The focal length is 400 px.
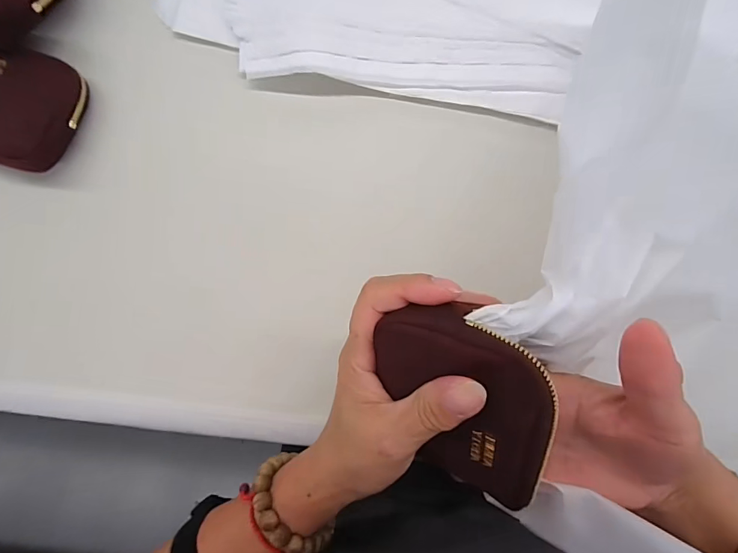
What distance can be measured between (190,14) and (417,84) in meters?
0.176

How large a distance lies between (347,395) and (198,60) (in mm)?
270

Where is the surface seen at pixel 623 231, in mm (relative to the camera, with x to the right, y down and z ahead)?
(101, -18, 160)

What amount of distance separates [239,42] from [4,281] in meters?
0.310

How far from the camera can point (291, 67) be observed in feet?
0.920

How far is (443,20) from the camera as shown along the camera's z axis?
0.288 metres

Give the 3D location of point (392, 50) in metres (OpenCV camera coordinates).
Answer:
(0.016, -0.161, 0.286)

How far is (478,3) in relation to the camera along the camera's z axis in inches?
11.41

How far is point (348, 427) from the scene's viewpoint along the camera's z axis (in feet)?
0.645

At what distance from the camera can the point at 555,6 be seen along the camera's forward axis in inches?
11.06

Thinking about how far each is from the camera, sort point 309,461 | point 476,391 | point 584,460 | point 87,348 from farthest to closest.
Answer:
point 87,348 > point 309,461 > point 584,460 > point 476,391

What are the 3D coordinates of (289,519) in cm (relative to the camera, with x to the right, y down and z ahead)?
(-4.3, 13.1, 21.7)

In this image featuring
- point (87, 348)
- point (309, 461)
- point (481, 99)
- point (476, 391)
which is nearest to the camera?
point (476, 391)

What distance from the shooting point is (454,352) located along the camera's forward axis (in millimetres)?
170

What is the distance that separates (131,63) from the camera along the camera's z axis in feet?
0.987

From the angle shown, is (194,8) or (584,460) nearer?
(584,460)

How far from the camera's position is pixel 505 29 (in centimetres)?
28.2

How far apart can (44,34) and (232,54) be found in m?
0.129

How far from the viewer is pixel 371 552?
0.228 m

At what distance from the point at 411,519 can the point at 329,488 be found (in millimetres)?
98

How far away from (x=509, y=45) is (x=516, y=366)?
0.234 metres

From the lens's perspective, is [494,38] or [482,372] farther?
[494,38]

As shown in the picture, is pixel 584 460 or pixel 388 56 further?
pixel 388 56
